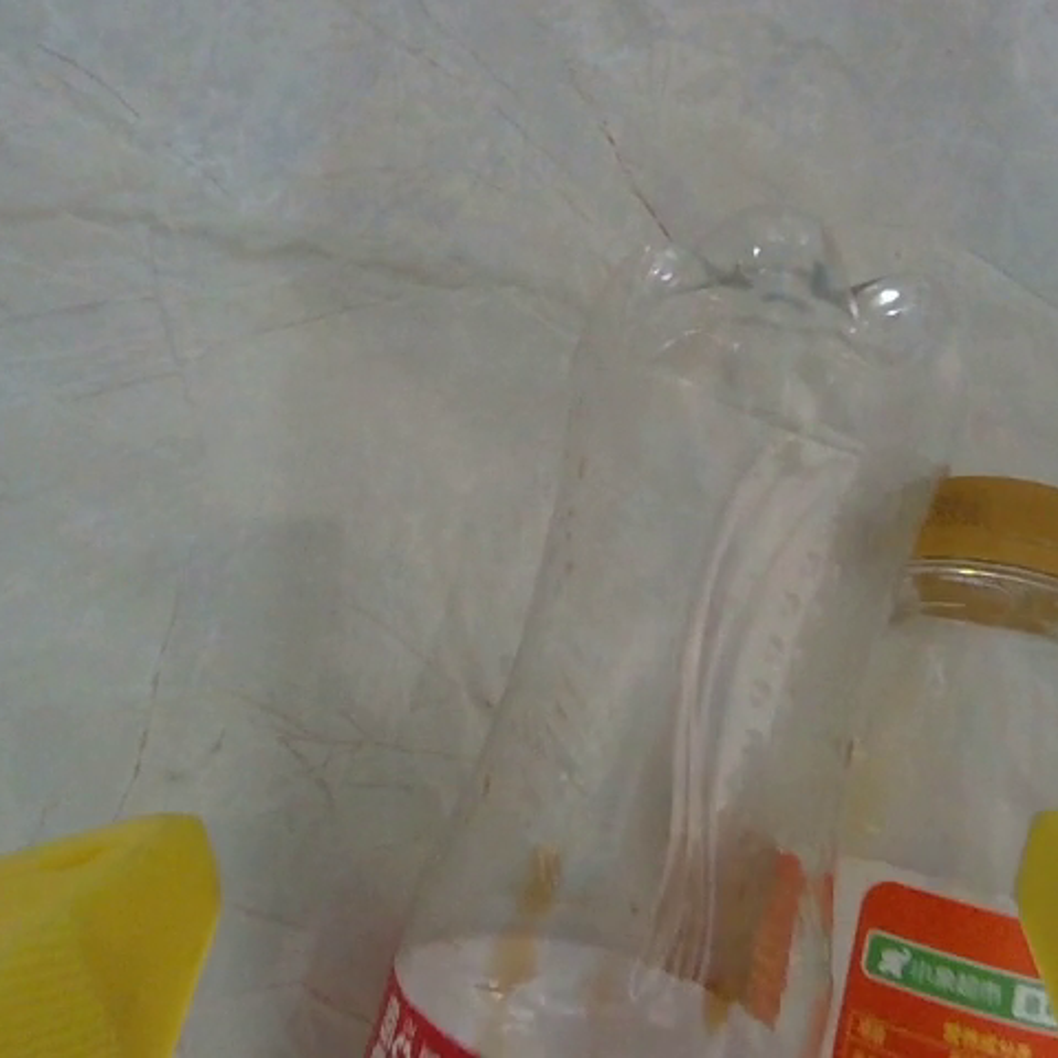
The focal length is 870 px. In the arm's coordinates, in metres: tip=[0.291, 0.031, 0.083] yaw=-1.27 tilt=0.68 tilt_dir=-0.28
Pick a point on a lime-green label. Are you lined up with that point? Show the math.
Lime-green label: at (981, 990)
Where the gripper would land if it went straight down: (472, 773)
Offset right in the image ~ 0.062 m
Offset up in the image ~ -0.029 m
Image right, in the arm's axes = (cos(yaw), sin(yaw)) = (cos(-1.27), sin(-1.27)) = (0.296, -0.955)
Image up, in the arm's axes = (-sin(yaw), cos(yaw)) = (0.955, 0.296)
Move = offset right * image right + offset up * image up = 0.062 * (0.296, -0.955) + (-0.029) * (0.955, 0.296) = (-0.009, -0.068) m
Goal = tip + move = (0.291, 0.031) + (-0.009, -0.068) = (0.282, -0.037) m
Distance to move = sqrt((-0.009)**2 + (-0.068)**2) = 0.069 m
Lined up (within 0.02 m)? 0.069 >= 0.02, so no
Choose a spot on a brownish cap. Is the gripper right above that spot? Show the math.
Brownish cap: at (1034, 527)
Where the gripper would land if it went straight down: (472, 773)
Offset right in the image ~ 0.091 m
Offset up in the image ~ 0.041 m
Image right, in the arm's axes = (cos(yaw), sin(yaw)) = (cos(-1.27), sin(-1.27)) = (0.296, -0.955)
Image up, in the arm's axes = (-sin(yaw), cos(yaw)) = (0.955, 0.296)
Move = offset right * image right + offset up * image up = 0.091 * (0.296, -0.955) + 0.041 * (0.955, 0.296) = (0.066, -0.075) m
Goal = tip + move = (0.291, 0.031) + (0.066, -0.075) = (0.357, -0.044) m
Distance to move = sqrt(0.066**2 + (-0.075)**2) = 0.100 m
Lined up (within 0.02 m)? 0.100 >= 0.02, so no
